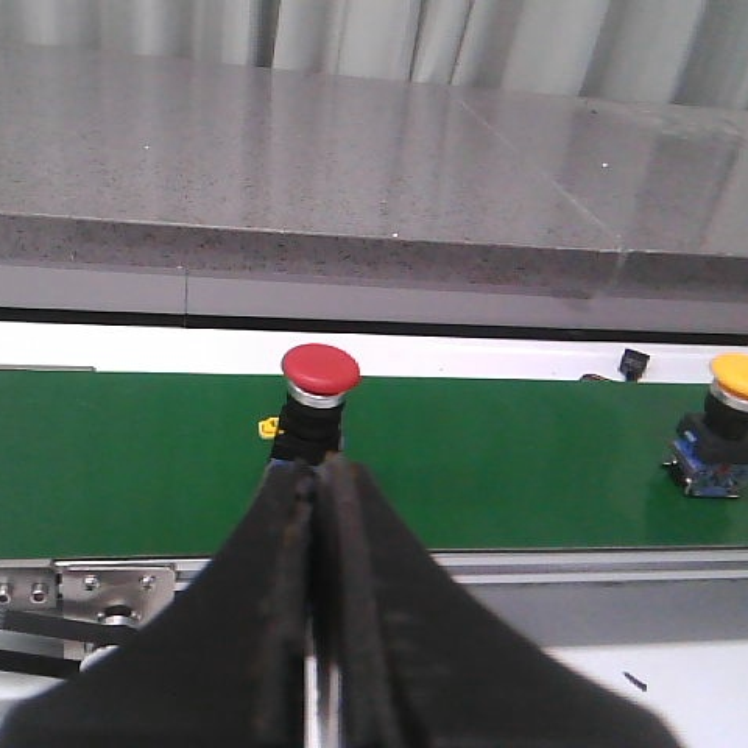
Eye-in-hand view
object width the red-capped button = 1.5 inches.
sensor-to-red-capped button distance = 14.2 inches.
